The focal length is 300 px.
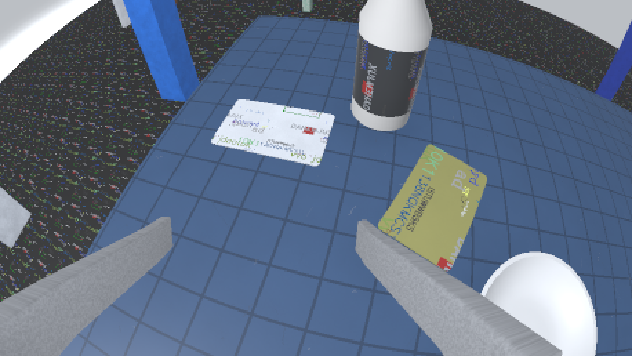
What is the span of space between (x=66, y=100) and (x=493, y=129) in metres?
2.612

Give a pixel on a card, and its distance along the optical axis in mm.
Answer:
(435, 207), 185 mm

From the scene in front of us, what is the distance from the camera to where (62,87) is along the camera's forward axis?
1783 millimetres

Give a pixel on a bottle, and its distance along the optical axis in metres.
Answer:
(391,47), 0.166 metres

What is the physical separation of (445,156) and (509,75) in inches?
7.33

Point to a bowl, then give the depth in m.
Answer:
(554, 316), 0.133 m

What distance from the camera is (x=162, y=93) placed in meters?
1.556

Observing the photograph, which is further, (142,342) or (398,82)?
(398,82)

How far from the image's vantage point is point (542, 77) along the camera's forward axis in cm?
29.2

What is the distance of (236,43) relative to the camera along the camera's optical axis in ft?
1.003

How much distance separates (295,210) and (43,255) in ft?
5.132

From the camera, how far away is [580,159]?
214mm

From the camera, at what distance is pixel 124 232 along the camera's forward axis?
0.550ft

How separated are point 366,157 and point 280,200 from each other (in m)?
0.069

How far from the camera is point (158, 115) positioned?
4.985ft

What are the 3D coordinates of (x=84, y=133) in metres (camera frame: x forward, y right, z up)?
(1.445, -1.455, 0.277)

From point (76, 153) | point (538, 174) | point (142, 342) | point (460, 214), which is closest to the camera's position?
point (142, 342)

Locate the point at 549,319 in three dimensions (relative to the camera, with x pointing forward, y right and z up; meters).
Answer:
(0.133, 0.152, -0.090)

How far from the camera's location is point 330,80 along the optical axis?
261mm

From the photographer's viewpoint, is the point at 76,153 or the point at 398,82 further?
the point at 76,153
